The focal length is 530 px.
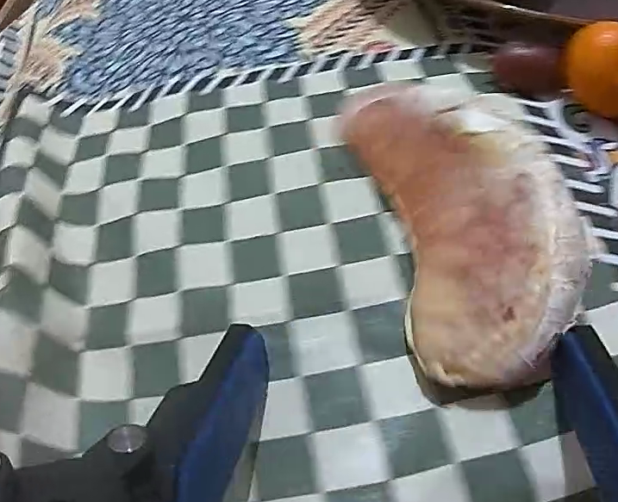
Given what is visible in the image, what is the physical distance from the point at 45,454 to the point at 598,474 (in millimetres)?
120

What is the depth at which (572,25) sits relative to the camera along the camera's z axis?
0.161 metres

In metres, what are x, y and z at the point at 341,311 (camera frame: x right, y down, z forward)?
(0.008, 0.015, 0.135)

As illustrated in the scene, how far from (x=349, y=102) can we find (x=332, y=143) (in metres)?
0.022

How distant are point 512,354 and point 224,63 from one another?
161mm

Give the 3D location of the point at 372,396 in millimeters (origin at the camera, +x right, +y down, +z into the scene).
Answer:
(14, 34, 121)

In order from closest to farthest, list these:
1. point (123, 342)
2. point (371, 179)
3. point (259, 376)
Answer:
point (259, 376), point (123, 342), point (371, 179)

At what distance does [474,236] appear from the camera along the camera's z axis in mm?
120

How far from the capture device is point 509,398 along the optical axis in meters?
0.114

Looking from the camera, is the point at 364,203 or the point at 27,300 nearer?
the point at 27,300

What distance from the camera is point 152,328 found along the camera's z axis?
13.8 centimetres

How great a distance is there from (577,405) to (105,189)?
0.153 metres

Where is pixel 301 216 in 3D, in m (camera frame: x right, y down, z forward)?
(-0.002, -0.010, 0.154)

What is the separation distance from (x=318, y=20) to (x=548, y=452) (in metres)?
0.194

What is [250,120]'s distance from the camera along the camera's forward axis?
0.182 metres

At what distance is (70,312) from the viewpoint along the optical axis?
0.140m

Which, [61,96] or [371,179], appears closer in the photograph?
[371,179]

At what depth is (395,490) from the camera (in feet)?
0.350

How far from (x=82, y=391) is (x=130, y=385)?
14 millimetres

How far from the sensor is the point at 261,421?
121mm

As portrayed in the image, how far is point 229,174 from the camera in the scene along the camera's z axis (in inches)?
6.62

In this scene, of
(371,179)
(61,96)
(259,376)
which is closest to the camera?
(259,376)

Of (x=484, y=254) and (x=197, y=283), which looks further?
(x=197, y=283)
